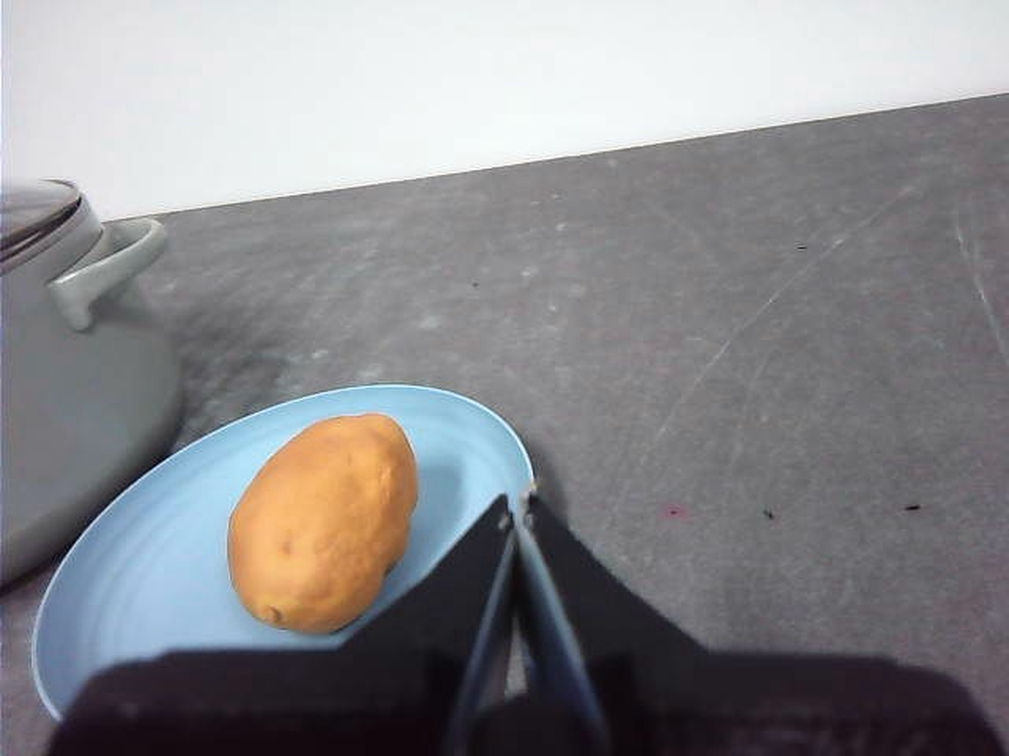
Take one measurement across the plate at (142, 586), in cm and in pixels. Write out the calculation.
Real size ≈ 20.1 cm
Edge pixels: (46, 592), (530, 467)
Size in the image = √((530 − 46)² + (592 − 467)²) = 500 px
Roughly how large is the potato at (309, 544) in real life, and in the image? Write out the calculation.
Real size ≈ 9.0 cm
Edge pixels: (263, 620), (389, 418)
Size in the image = √((389 − 263)² + (620 − 418)²) = 238 px
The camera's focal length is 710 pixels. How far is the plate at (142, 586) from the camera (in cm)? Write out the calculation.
Depth = focal length × real size / size in the image = 710 × 20.1 / 500 = 28.5 cm
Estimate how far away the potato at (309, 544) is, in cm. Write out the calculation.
Depth = focal length × real size / size in the image = 710 × 9.0 / 238 = 26.8 cm
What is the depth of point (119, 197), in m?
0.842
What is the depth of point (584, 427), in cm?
35.2
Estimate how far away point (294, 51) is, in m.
0.721
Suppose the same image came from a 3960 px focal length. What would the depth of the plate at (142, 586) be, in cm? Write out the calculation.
Depth = focal length × real size / size in the image = 3960 × 20.1 / 500 = 159.2 cm
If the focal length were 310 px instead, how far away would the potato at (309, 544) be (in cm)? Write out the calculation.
Depth = focal length × real size / size in the image = 310 × 9.0 / 238 = 11.7 cm
